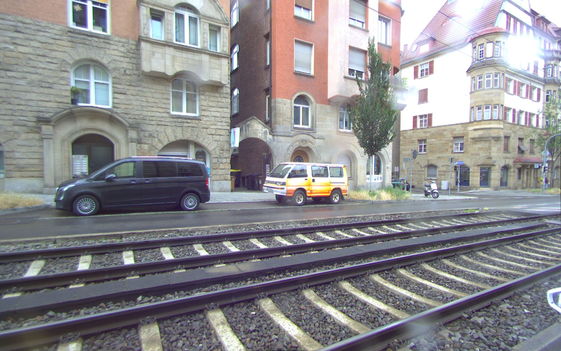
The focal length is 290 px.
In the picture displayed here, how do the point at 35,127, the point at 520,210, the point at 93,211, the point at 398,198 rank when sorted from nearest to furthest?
the point at 93,211
the point at 35,127
the point at 520,210
the point at 398,198

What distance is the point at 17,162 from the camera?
1173cm

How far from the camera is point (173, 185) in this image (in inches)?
405

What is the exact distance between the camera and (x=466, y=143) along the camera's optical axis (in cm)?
3359

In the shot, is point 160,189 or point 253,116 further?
point 253,116

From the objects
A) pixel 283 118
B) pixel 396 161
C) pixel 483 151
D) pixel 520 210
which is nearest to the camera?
pixel 520 210

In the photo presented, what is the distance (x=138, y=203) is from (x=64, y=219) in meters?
2.16

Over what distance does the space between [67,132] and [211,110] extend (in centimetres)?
655

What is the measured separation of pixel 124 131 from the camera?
13597 mm

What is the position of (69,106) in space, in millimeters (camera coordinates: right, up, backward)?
(-9082, 2904, -12228)

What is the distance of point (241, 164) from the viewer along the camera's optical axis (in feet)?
73.3

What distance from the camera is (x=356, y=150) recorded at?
70.3 feet

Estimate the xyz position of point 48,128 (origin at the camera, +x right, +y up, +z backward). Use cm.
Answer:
(-975, 195, -1196)

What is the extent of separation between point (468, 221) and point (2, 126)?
18.3 metres

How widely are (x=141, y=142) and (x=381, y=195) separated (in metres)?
12.9

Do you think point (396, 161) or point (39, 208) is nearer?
point (39, 208)

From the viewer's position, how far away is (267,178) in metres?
13.6

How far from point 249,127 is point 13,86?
408 inches

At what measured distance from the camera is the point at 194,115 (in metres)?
15.2

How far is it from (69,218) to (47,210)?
5.87 ft

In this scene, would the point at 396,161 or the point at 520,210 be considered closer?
the point at 520,210

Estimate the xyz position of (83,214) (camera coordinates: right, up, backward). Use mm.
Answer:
(-6212, -1099, -8956)

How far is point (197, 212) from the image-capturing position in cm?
1048
